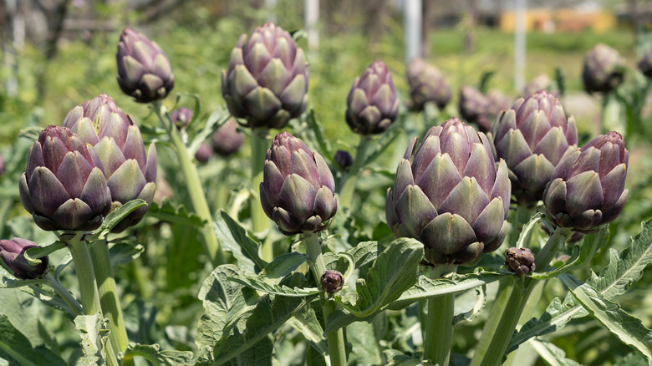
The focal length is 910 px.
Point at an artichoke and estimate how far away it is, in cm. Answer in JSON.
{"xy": [450, 195], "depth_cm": 65.6}
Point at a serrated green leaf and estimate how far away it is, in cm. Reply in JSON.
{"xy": [385, 278], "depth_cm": 67.3}
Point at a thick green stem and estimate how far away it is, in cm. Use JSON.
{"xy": [192, 186], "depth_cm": 97.0}
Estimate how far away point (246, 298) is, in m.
0.723
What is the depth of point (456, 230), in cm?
65.7
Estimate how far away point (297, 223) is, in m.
0.687
